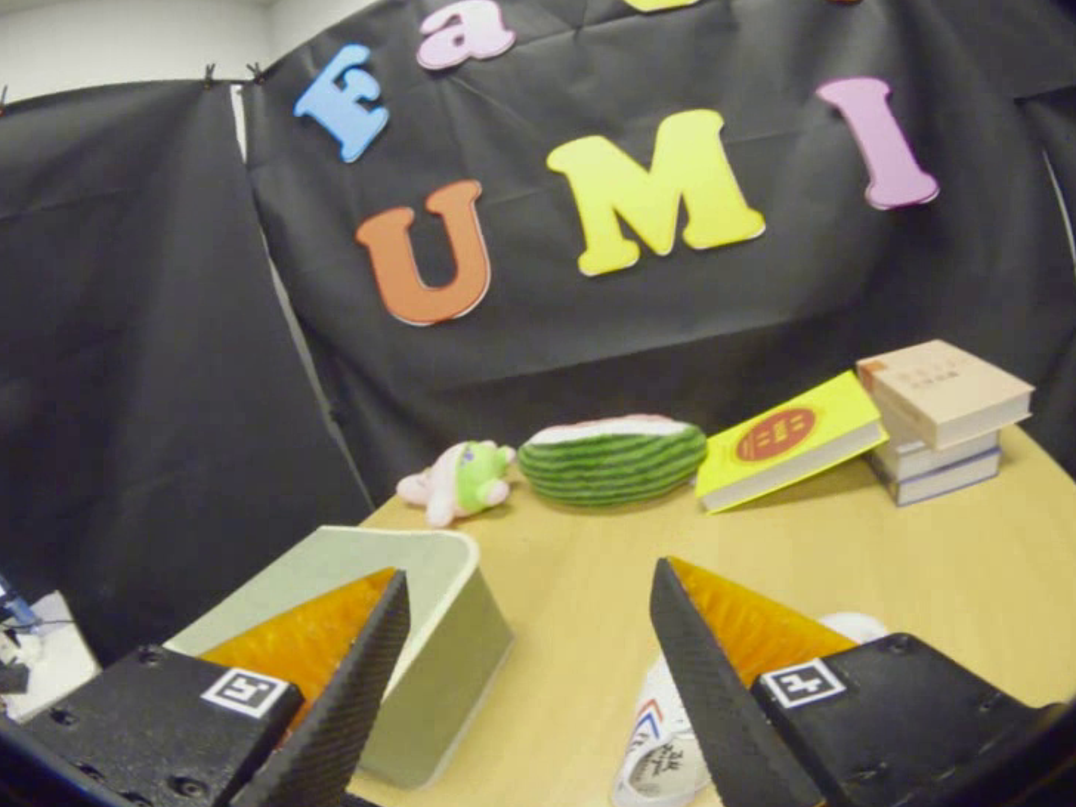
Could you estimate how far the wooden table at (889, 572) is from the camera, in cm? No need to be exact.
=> About 35 centimeters
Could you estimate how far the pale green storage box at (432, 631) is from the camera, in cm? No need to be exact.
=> About 33 centimeters
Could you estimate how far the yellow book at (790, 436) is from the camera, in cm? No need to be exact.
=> About 59 centimeters
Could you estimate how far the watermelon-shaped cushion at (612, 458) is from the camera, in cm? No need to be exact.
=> About 66 centimeters
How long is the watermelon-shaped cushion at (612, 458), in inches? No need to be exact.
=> About 11 inches
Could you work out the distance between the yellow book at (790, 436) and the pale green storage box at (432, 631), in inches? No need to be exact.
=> About 21 inches
